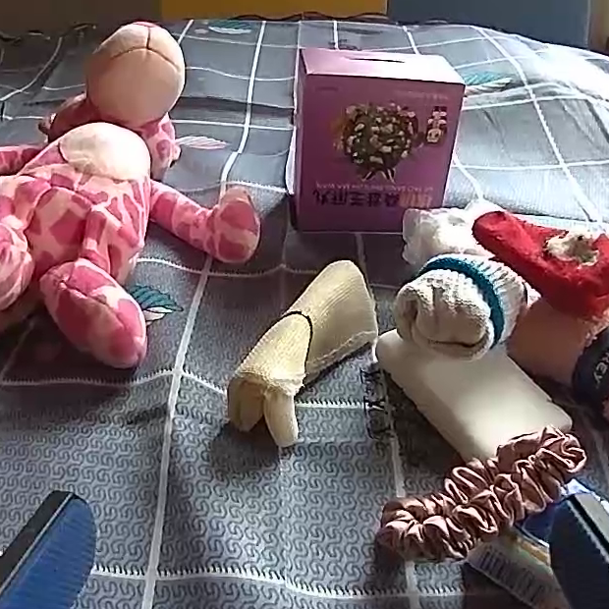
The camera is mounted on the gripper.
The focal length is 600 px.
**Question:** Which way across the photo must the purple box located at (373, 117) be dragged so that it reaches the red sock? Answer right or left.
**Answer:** right

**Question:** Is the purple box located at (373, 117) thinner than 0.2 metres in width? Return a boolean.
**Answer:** true

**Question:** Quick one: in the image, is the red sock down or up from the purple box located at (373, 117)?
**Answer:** down

